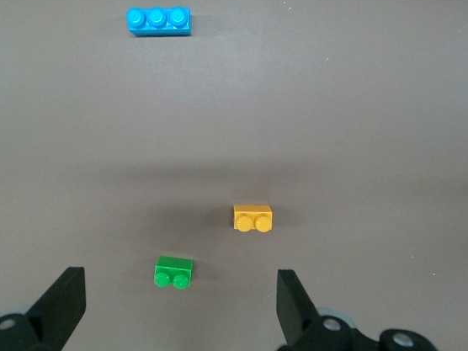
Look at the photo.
<question>So in this frame, is the gripper off to the right or the left of the green brick at pixel column 172, row 270?</question>
<answer>right</answer>
<question>Is moving the gripper left a move toward the block at pixel column 145, row 22?</question>
<answer>Yes</answer>
<question>fingertips past the green brick at pixel column 172, row 270 after moving the gripper 11 in forward?</question>
<answer>No</answer>
